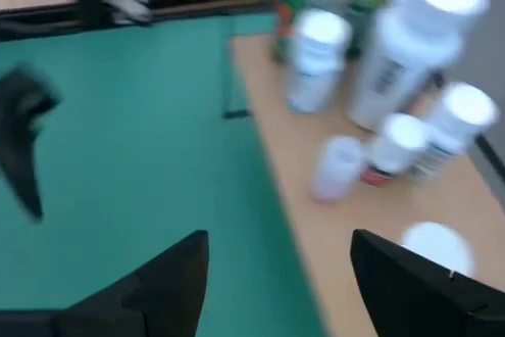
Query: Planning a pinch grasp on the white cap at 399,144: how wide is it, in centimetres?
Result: 3.3 centimetres
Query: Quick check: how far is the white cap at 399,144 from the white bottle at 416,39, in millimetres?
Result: 77 millimetres
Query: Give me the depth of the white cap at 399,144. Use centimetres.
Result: 24.7 centimetres
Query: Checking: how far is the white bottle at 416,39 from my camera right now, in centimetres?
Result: 23.8 centimetres
